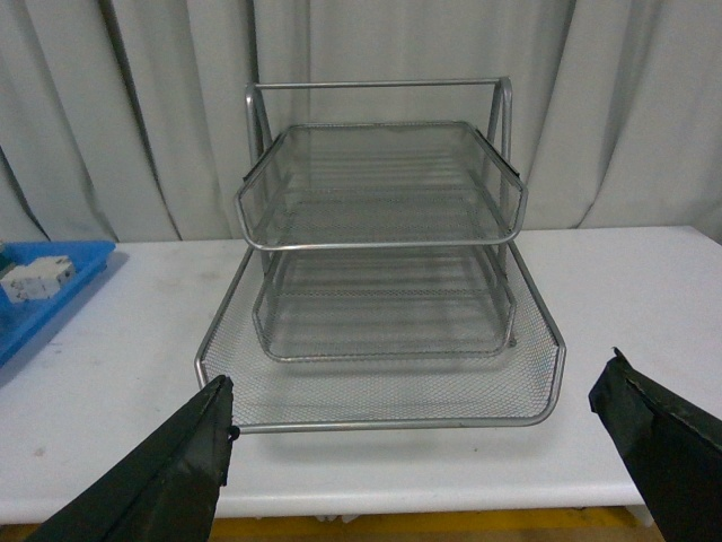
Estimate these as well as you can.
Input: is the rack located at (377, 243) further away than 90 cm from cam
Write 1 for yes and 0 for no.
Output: 0
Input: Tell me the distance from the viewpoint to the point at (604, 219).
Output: 74.6 cm.
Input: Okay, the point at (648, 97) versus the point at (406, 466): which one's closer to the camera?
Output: Should be the point at (406, 466).
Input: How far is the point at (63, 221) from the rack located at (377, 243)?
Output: Best guess: 61.2 cm.
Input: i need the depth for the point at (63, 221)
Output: About 73.2 cm.
